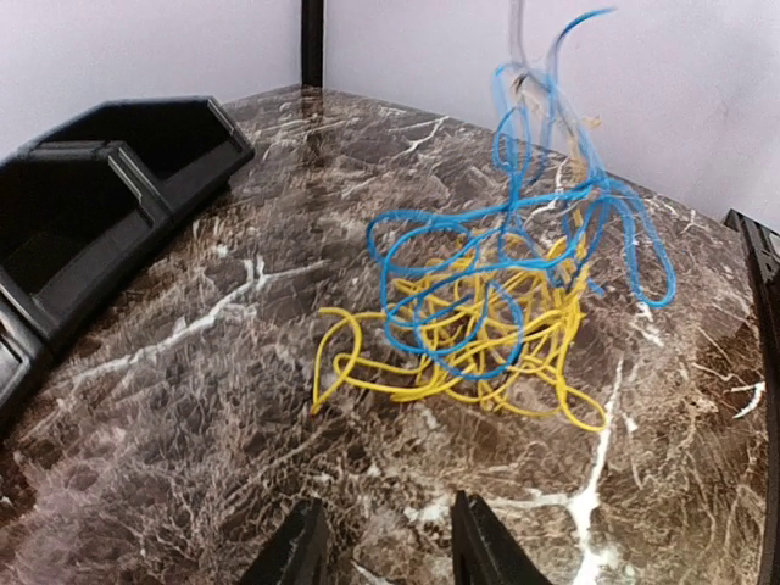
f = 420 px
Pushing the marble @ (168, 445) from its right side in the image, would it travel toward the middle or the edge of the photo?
the edge
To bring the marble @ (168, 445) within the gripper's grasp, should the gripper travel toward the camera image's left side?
yes
